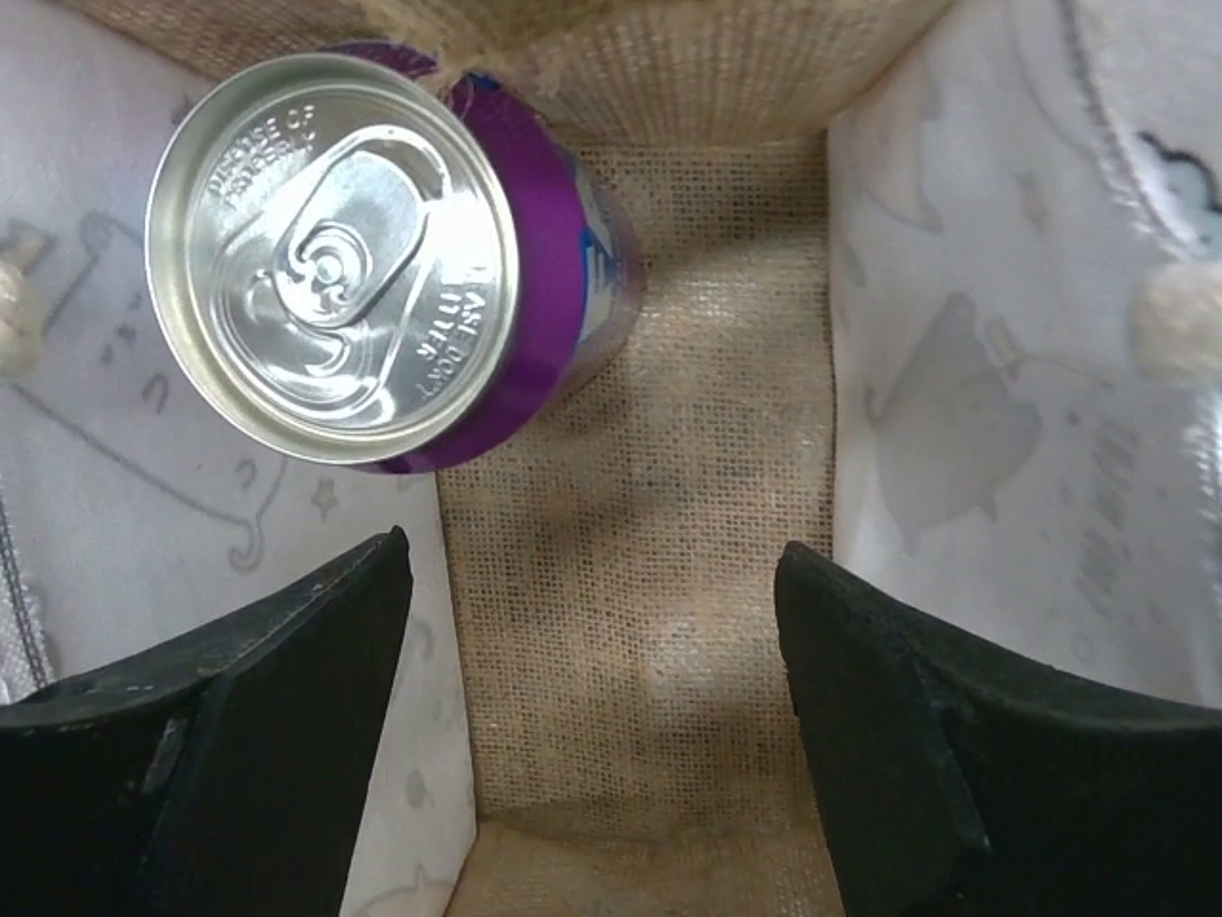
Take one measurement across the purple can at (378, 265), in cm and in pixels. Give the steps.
Real size ≈ 5.9 cm
Endpoints: (213, 90), (525, 420)
Size in the image = √((525 − 213)² + (420 − 90)²) = 454 px
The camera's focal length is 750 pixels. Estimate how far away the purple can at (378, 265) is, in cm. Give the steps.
Distance from the camera = focal length × real size ÷ size in the image = 750 × 5.9 ÷ 454 = 9.7 cm
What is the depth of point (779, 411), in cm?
20.7
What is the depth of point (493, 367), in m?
0.10
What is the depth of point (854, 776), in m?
0.10
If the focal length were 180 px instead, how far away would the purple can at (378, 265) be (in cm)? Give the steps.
Distance from the camera = focal length × real size ÷ size in the image = 180 × 5.9 ÷ 454 = 2.3 cm
